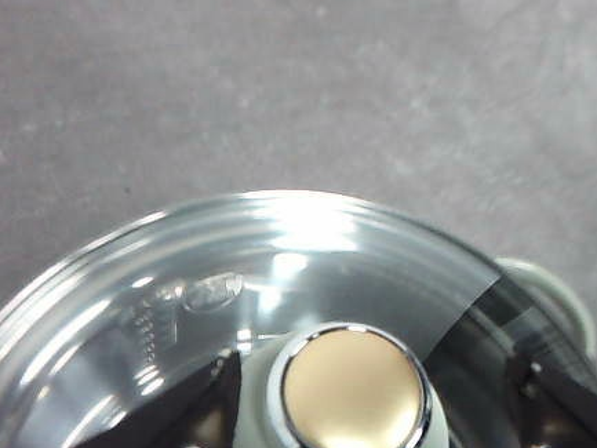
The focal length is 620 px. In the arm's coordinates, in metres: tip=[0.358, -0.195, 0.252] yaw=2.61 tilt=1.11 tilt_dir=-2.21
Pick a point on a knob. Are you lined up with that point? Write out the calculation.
Knob: at (353, 397)
Where the gripper would land if it went straight down: (345, 443)
Offset right in the image ≈ 0.001 m
Offset up in the image ≈ 0.011 m
Image right, in the arm's axes = (cos(yaw), sin(yaw)) = (cos(2.61), sin(2.61)) = (-0.862, 0.507)
Image up, in the arm's axes = (-sin(yaw), cos(yaw)) = (-0.507, -0.862)
Move = offset right · image right + offset up · image up = 0.001 · (-0.862, 0.507) + 0.011 · (-0.507, -0.862) = (-0.006, -0.009) m
Target = tip + move = (0.358, -0.195) + (-0.006, -0.009) = (0.352, -0.204) m
Distance to move = √((-0.006)² + (-0.009)²) = 0.011 m
Lined up (within 0.02 m)? 0.011 < 0.02, so yes
